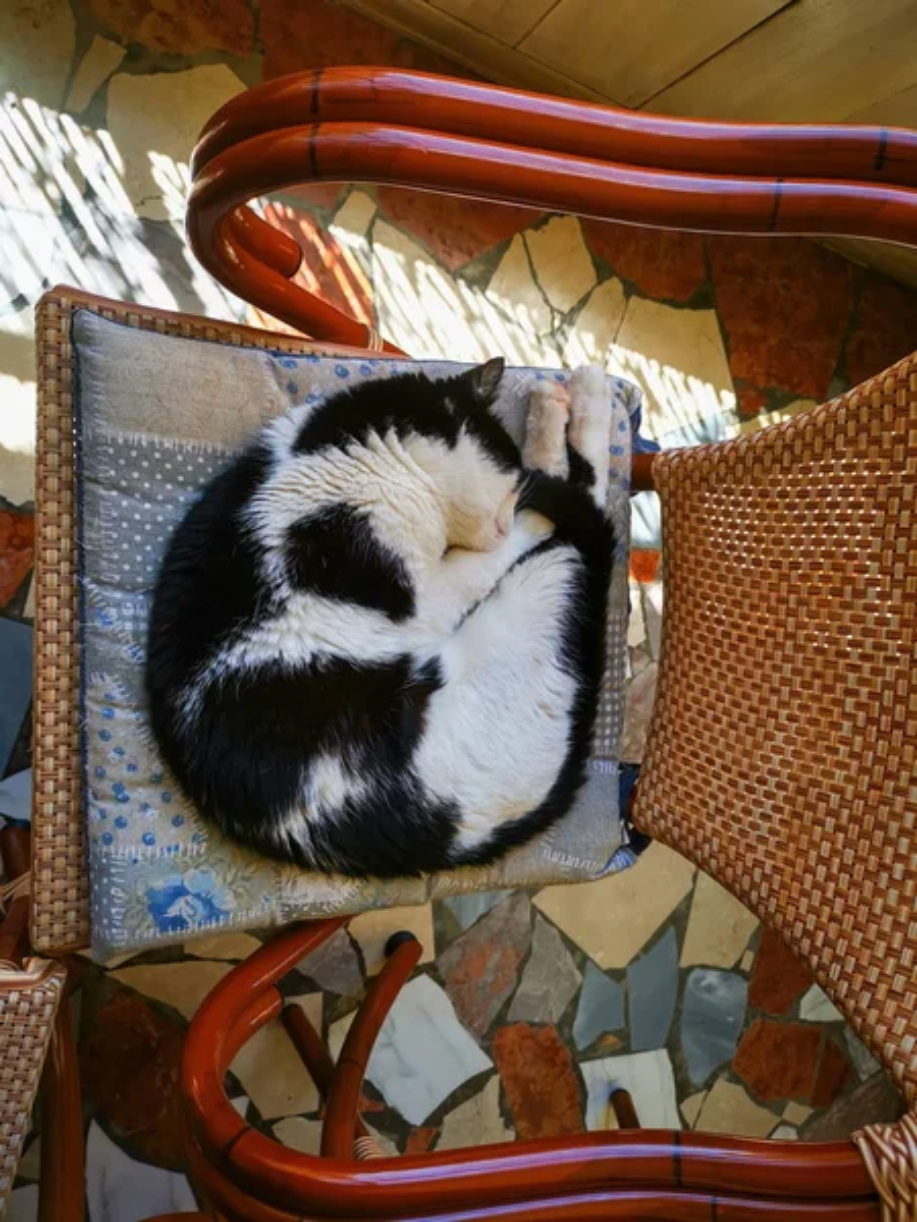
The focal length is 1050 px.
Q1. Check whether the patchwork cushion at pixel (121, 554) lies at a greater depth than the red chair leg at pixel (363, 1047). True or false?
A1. False

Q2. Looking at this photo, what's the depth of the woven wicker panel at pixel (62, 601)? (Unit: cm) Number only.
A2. 66.4

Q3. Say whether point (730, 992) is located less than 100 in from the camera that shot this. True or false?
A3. True

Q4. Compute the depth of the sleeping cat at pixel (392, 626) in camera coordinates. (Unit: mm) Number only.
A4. 723

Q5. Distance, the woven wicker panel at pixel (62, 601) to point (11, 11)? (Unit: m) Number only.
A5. 0.801

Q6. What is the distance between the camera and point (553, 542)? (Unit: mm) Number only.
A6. 775

